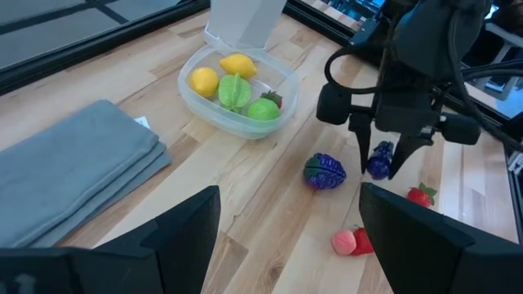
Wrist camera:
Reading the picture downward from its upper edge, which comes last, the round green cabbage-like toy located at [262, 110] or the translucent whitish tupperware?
The round green cabbage-like toy.
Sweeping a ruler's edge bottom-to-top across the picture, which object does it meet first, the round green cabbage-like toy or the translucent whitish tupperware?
The round green cabbage-like toy.
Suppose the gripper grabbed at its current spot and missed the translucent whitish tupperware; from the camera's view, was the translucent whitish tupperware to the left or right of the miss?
Left.
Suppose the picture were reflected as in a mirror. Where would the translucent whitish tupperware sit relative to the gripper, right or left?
Right.
